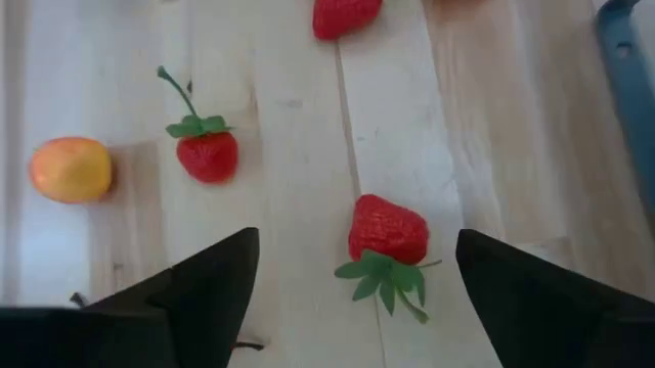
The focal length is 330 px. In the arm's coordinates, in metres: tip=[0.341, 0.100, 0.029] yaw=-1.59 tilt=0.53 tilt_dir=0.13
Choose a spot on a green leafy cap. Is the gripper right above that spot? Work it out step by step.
Green leafy cap: at (377, 268)
Going straight down, the gripper lands at: (359, 240)
Error right in the image: about 0.007 m
Error up in the image: about -0.012 m
Image right, in the arm's axes = (cos(yaw), sin(yaw)) = (cos(-1.59), sin(-1.59)) = (-0.019, -1.000)
Image up, in the arm's axes = (-sin(yaw), cos(yaw)) = (1.000, -0.019)
Move = error right * image right + error up * image up = 0.007 * (-0.019, -1.000) + (-0.012) * (1.000, -0.019) = (-0.012, -0.007) m
Target = tip + move = (0.341, 0.100) + (-0.012, -0.007) = (0.329, 0.093) m
Length of the move = sqrt((-0.012)^2 + (-0.007)^2) = 0.014 m
Lined up (within 0.02 m)? 0.014 < 0.02, so yes
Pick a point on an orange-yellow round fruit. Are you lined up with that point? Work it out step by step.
Orange-yellow round fruit: at (70, 170)
Going straight down, the gripper lands at: (359, 240)
Error right in the image: about -0.123 m
Error up in the image: about 0.029 m
Image right, in the arm's axes = (cos(yaw), sin(yaw)) = (cos(-1.59), sin(-1.59)) = (-0.019, -1.000)
Image up, in the arm's axes = (-sin(yaw), cos(yaw)) = (1.000, -0.019)
Move = error right * image right + error up * image up = -0.123 * (-0.019, -1.000) + 0.029 * (1.000, -0.019) = (0.031, 0.122) m
Target = tip + move = (0.341, 0.100) + (0.031, 0.122) = (0.372, 0.222) m
Length of the move = sqrt(0.031^2 + 0.122^2) = 0.126 m
Lined up (within 0.02 m)? 0.126 >= 0.02, so no
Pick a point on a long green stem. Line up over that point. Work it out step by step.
Long green stem: at (178, 89)
Going straight down, the gripper lands at: (359, 240)
Error right in the image: about -0.090 m
Error up in the image: about 0.074 m
Image right, in the arm's axes = (cos(yaw), sin(yaw)) = (cos(-1.59), sin(-1.59)) = (-0.019, -1.000)
Image up, in the arm's axes = (-sin(yaw), cos(yaw)) = (1.000, -0.019)
Move = error right * image right + error up * image up = -0.090 * (-0.019, -1.000) + 0.074 * (1.000, -0.019) = (0.076, 0.089) m
Target = tip + move = (0.341, 0.100) + (0.076, 0.089) = (0.417, 0.189) m
Length of the move = sqrt(0.076^2 + 0.089^2) = 0.117 m
Lined up before moving (within 0.02 m)? 0.117 >= 0.02, so no
